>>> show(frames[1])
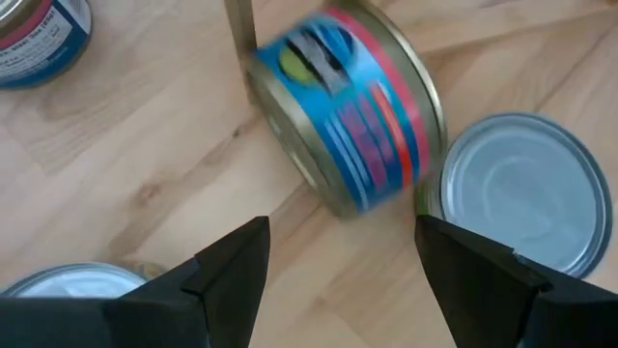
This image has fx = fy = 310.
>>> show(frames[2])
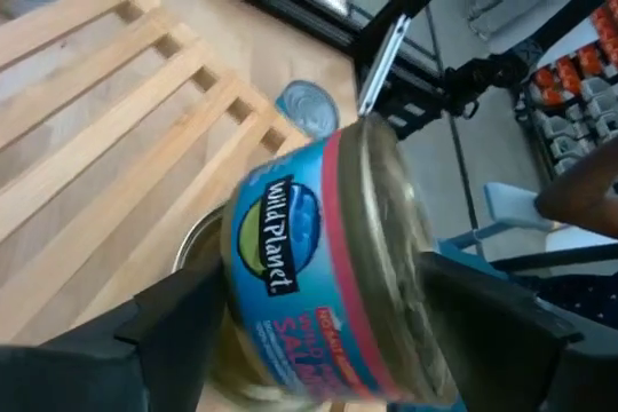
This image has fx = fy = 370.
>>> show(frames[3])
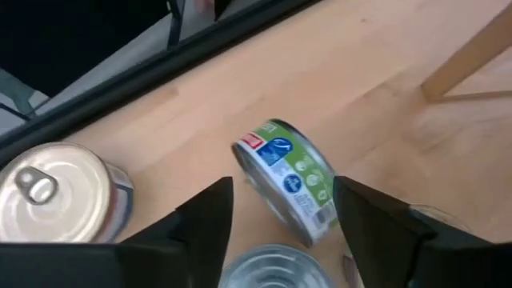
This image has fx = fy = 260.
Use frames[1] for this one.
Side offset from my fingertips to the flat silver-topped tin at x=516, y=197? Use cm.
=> 8.8 centimetres to the right, more or less.
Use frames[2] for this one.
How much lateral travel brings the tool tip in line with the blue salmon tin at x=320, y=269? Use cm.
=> 0.3 centimetres to the left, more or less.
